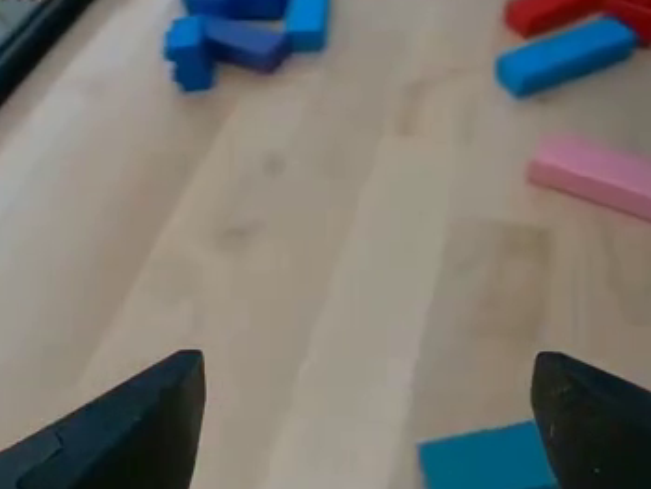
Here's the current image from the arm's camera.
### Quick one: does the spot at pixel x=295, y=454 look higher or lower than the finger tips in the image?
Lower.

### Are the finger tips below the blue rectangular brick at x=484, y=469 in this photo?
No.

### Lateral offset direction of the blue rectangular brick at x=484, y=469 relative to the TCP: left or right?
Right.

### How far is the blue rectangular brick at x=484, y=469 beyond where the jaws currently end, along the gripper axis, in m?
Approximately 0.077 m.

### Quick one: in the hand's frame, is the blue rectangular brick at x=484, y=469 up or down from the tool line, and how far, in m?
Down 0.076 m.

